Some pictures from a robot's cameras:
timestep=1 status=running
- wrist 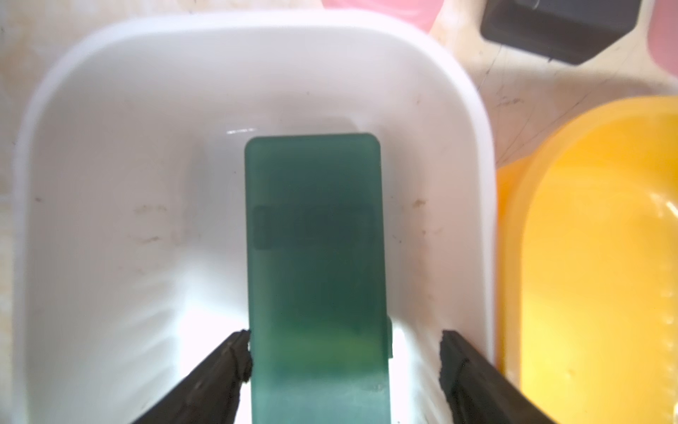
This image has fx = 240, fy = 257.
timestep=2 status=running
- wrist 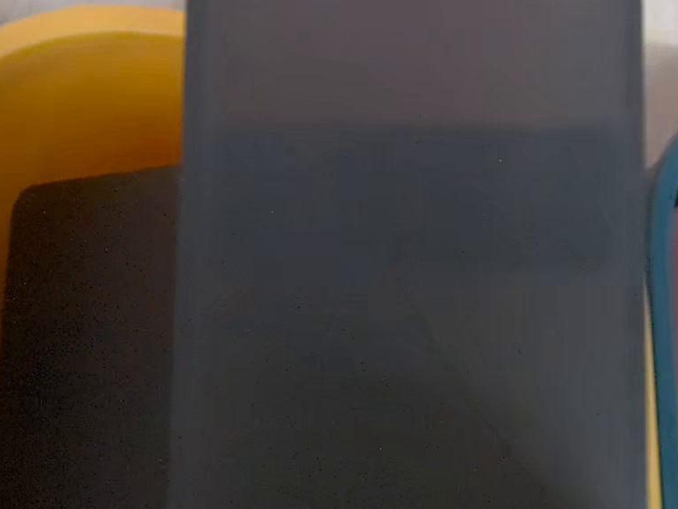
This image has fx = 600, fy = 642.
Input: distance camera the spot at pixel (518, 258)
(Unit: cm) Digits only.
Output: 8.3
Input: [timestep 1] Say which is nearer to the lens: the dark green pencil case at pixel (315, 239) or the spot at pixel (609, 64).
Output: dark green pencil case at pixel (315, 239)
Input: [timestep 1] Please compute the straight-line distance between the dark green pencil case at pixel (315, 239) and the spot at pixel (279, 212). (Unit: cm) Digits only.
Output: 2.0
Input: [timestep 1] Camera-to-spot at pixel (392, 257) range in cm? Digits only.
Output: 13.7
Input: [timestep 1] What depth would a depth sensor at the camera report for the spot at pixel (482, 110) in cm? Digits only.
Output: 7.8
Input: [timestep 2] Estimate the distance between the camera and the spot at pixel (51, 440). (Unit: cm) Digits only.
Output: 14.4
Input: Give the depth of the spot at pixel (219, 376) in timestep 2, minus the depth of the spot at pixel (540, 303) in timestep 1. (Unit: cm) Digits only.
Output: -5.2
